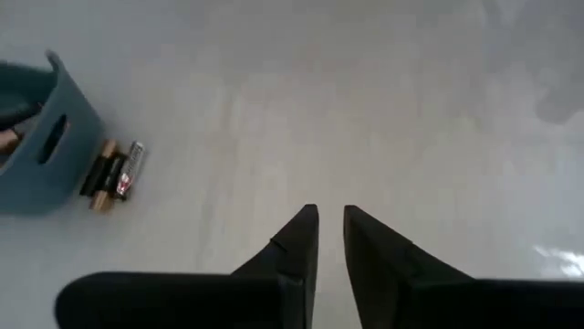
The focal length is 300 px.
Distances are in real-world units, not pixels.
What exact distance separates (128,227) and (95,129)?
0.242 feet

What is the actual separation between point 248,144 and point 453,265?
0.163 m

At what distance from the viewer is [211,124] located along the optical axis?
225 millimetres

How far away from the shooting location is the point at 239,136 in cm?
22.2

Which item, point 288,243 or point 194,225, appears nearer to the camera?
point 288,243

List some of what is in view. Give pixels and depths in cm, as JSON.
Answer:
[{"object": "blue bin", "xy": [50, 155], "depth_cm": 17.3}]

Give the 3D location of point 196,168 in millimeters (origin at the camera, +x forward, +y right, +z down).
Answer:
(211, -70, 0)

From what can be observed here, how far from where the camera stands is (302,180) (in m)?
0.211

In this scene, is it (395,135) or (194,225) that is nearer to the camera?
(194,225)

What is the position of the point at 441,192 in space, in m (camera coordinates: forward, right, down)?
(0.212, 0.106, 0.017)

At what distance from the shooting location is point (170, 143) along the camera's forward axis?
21.8 cm

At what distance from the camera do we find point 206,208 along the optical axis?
20.0 cm

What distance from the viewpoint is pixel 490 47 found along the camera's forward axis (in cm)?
26.8

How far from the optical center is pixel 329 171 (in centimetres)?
21.4

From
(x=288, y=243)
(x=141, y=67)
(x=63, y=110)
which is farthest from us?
(x=141, y=67)

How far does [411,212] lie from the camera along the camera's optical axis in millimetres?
205

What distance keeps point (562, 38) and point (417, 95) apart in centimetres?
16.3

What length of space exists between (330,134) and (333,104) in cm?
2.8
